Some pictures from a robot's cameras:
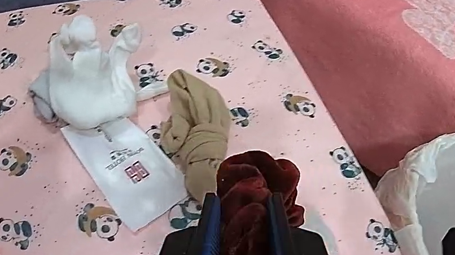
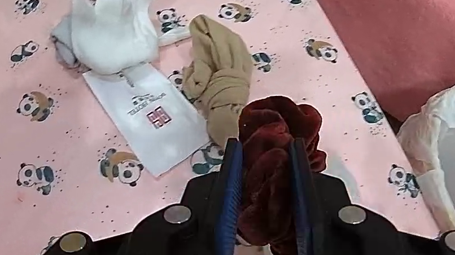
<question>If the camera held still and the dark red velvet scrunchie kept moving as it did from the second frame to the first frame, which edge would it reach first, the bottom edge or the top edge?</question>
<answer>The bottom edge.</answer>
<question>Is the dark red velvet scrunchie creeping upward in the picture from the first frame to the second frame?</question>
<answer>Yes.</answer>
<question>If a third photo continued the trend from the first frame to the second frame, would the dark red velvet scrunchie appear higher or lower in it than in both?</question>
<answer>Higher.</answer>
